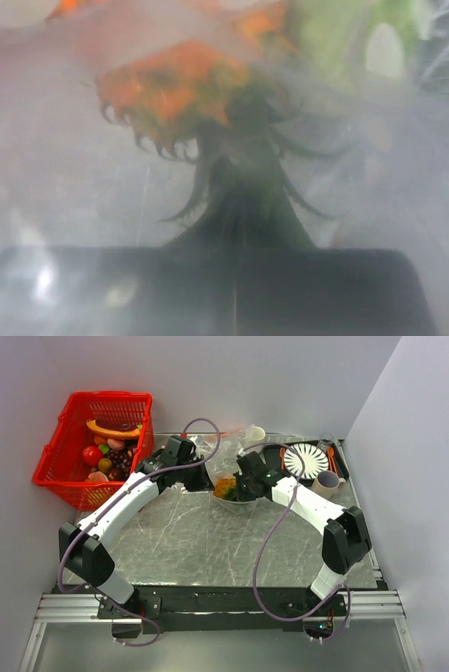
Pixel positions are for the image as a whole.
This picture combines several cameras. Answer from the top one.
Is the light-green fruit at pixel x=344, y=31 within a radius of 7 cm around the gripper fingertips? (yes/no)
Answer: No.
